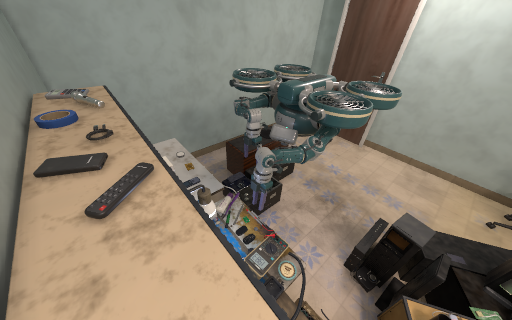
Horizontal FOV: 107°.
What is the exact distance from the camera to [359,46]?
8.419 ft

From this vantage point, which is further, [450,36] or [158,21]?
[450,36]

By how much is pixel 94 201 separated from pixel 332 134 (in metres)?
0.814

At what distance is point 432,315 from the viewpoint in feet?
3.288

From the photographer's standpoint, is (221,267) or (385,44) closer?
(221,267)

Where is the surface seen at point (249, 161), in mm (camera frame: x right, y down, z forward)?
(-71, 16, 2100)

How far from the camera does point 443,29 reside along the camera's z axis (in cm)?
203.0

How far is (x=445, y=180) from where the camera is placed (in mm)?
2454

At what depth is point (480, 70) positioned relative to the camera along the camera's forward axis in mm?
1942

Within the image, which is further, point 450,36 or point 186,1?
point 450,36

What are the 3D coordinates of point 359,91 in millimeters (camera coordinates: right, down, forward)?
(466, -308, 861)

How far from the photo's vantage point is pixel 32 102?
835mm

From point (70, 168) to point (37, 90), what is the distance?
1.092 metres

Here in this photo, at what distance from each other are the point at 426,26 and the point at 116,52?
3131 millimetres

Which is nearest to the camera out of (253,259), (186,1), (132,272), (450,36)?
(132,272)

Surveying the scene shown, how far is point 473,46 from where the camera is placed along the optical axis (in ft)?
6.304

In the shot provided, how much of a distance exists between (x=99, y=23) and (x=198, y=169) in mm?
1360

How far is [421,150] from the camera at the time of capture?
2549mm

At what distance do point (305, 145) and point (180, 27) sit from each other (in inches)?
71.15

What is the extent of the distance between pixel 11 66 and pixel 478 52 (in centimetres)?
352.1

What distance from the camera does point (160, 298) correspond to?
281mm

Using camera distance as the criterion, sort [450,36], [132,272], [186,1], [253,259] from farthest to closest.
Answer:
1. [450,36]
2. [186,1]
3. [253,259]
4. [132,272]

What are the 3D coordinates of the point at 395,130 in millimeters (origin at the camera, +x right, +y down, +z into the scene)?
(1962, -415, 2692)
